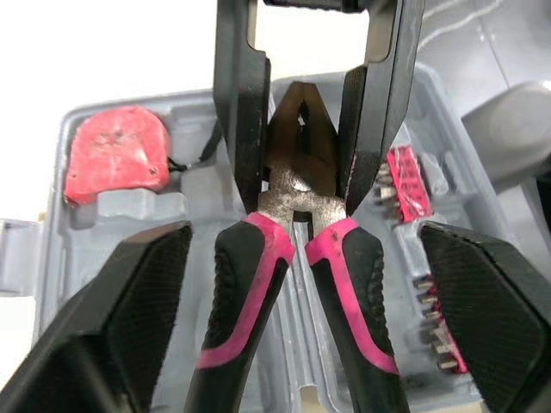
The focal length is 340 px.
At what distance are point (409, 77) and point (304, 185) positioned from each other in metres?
0.042

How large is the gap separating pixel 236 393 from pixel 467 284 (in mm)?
55

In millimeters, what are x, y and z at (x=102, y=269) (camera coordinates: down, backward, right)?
(13, -67, -34)

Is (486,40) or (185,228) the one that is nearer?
(185,228)

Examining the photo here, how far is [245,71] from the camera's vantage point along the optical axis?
0.090 meters

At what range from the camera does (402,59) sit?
91 mm

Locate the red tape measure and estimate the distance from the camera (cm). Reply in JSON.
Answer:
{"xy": [117, 155], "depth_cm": 20.0}

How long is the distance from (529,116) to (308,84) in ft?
0.968

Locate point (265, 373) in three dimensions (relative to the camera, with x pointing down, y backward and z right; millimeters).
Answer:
(81, -161, -5)

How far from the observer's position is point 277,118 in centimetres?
11.4

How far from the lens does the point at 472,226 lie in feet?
0.646

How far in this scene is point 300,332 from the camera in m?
0.164

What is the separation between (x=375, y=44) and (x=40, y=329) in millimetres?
189

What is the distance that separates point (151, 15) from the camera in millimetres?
277

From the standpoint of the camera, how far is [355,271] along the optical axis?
0.288ft

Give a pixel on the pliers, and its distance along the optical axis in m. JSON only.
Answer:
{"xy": [298, 201], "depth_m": 0.101}

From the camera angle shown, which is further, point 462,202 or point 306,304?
point 462,202

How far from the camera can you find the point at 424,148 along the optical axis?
21.4 cm

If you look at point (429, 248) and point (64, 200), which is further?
point (64, 200)
